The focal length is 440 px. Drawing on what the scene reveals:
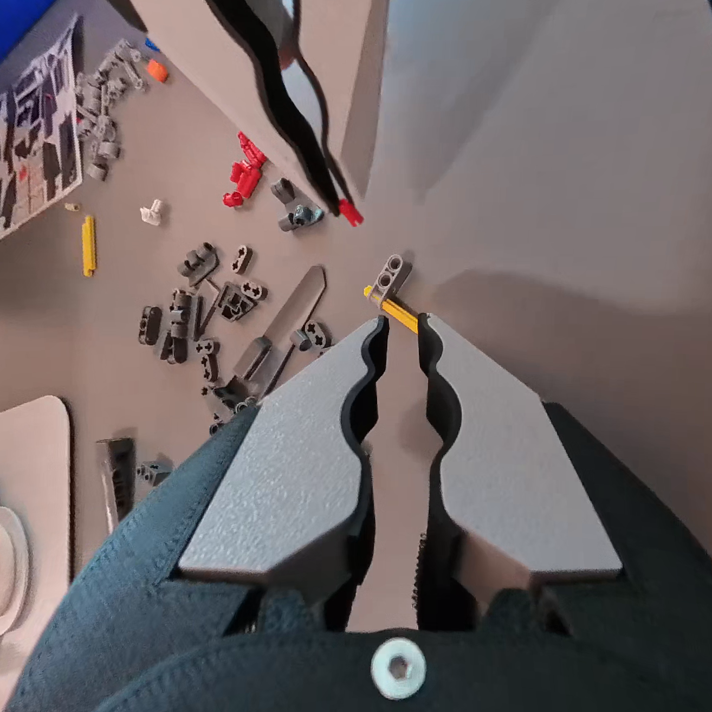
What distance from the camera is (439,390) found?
0.100 metres

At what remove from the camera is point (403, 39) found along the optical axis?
0.662ft

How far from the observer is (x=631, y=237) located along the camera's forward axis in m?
0.138

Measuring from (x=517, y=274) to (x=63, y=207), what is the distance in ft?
1.170

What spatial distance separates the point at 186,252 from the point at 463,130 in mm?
173

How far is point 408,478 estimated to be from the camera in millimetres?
173

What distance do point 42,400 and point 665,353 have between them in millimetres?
381

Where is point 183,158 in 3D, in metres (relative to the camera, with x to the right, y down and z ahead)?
(-0.102, -0.120, 0.285)

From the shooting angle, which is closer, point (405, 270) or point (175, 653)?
point (175, 653)

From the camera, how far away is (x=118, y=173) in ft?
1.065

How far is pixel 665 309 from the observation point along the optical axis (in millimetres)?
129

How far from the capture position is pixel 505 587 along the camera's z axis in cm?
6.2

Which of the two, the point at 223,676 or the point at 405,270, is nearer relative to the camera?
the point at 223,676

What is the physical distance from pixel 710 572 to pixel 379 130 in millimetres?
202

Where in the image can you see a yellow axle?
[399,311]

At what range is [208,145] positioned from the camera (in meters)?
0.273

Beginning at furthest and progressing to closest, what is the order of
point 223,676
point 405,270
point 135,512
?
1. point 405,270
2. point 135,512
3. point 223,676

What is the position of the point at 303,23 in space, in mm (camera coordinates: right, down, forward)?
(-11, -78, 107)

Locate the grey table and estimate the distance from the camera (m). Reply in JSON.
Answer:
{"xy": [586, 127], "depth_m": 0.150}
